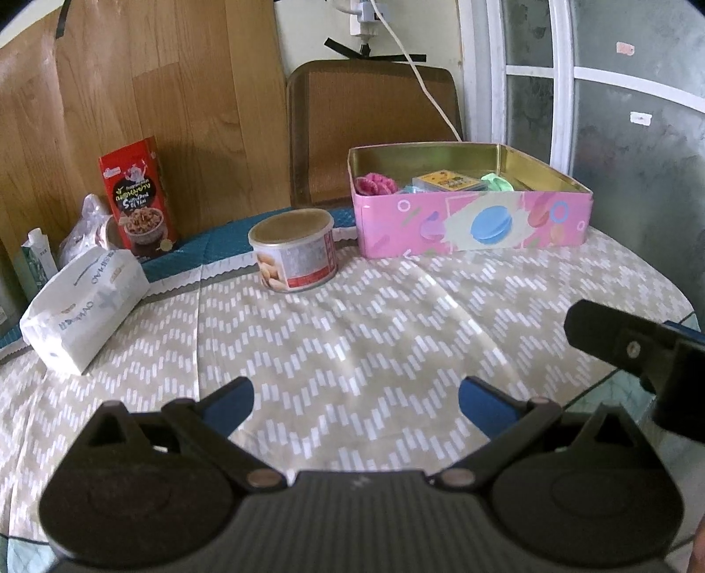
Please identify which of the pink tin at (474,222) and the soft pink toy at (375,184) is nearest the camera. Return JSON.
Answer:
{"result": "pink tin"}
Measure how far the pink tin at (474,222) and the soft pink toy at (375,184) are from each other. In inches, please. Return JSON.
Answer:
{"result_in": 5.9}
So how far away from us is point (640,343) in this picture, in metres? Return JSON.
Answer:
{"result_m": 0.073}
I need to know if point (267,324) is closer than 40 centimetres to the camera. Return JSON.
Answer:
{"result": true}
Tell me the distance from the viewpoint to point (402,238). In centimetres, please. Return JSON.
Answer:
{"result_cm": 33.7}
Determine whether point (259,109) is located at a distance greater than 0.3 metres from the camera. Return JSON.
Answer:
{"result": true}
